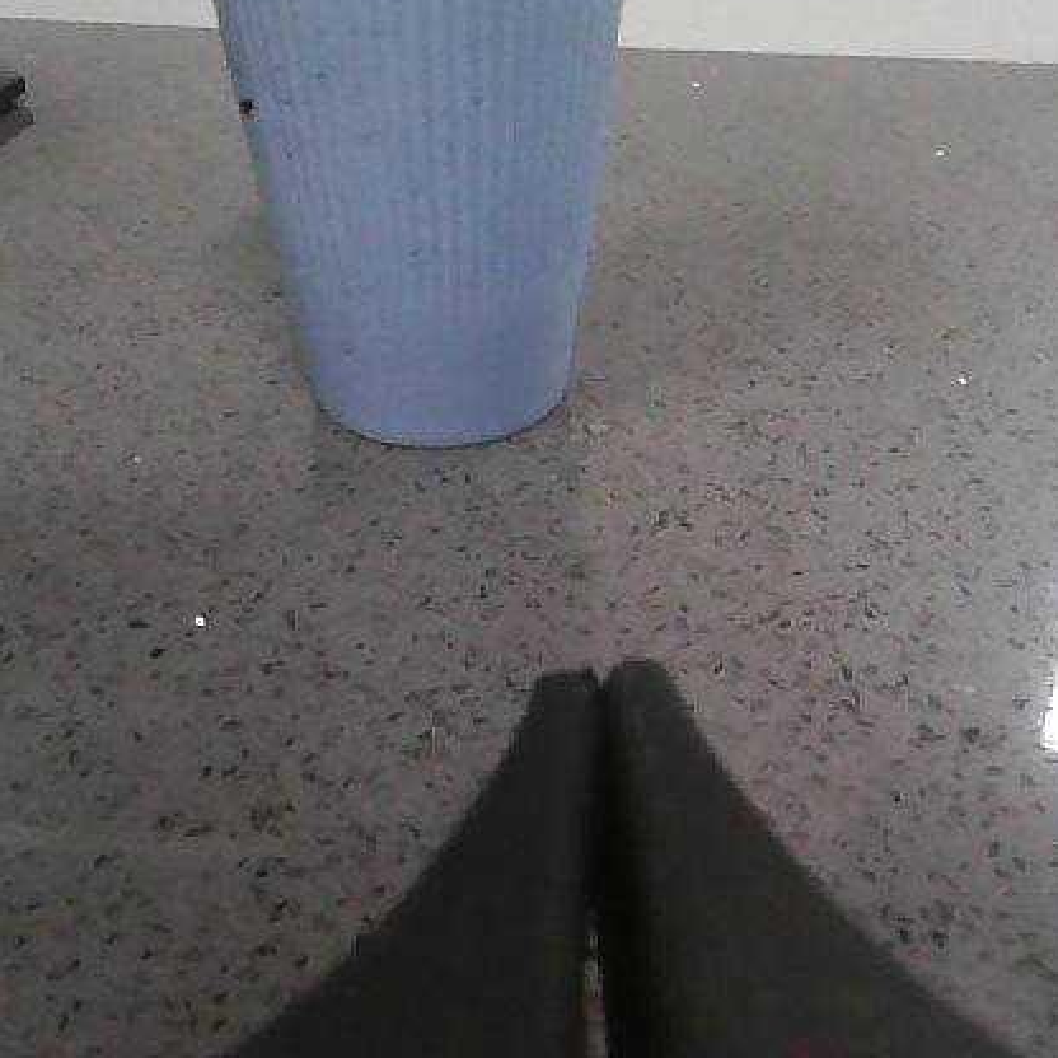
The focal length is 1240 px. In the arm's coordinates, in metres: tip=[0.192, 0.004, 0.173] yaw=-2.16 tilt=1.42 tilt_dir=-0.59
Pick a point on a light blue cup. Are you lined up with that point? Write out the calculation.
Light blue cup: at (418, 133)
Going straight down, the gripper lands: below the image
Error right in the image ≈ -0.030 m
Error up in the image ≈ 0.122 m
Image right, in the arm's axes = (cos(yaw), sin(yaw)) = (cos(-2.16), sin(-2.16)) = (-0.556, -0.831)
Image up, in the arm's axes = (-sin(yaw), cos(yaw)) = (0.831, -0.556)
Move = error right × image right + error up × image up = -0.030 × (-0.556, -0.831) + 0.122 × (0.831, -0.556) = (0.118, -0.043) m
Target = tip + move = (0.192, 0.004) + (0.118, -0.043) = (0.310, -0.039) m
Length of the move = √(0.118² + (-0.043)²) = 0.126 m
Lined up (within 0.02 m)? 0.126 ≥ 0.02, so no
